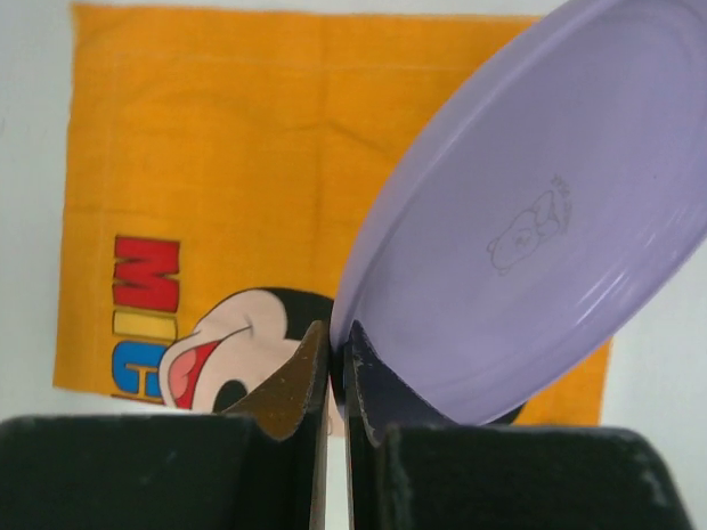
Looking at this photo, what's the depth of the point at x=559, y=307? 217 millimeters
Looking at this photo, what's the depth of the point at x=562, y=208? 180 millimeters
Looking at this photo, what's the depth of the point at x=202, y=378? 465 millimeters
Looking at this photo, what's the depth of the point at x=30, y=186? 479 millimeters
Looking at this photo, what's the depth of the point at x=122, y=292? 470 millimeters
